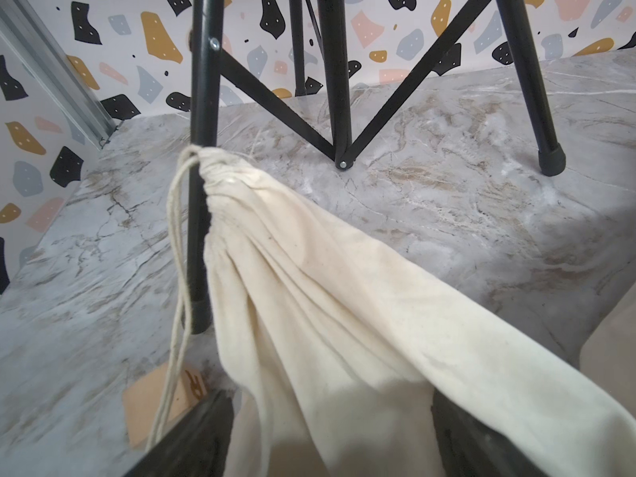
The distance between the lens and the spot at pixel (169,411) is 14.0 centimeters.
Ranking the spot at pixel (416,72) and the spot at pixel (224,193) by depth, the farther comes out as the spot at pixel (416,72).
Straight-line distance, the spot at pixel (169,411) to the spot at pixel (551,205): 30.7 centimeters.
